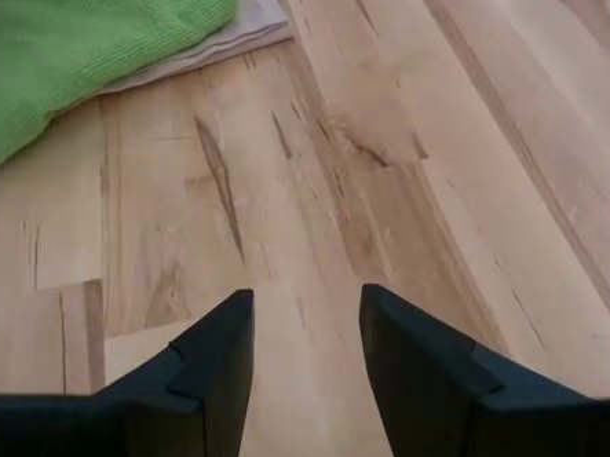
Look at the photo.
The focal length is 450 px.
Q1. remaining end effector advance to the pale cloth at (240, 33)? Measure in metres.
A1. 0.213 m in the pointing direction.

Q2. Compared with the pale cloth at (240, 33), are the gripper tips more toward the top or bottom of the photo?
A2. The gripper tips are closer to the bottom edge than the pale cloth at (240, 33).

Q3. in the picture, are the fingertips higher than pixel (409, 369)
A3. Yes.

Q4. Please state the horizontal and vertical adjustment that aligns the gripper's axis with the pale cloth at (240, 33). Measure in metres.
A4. Move 0.031 m left and 0.077 m up.

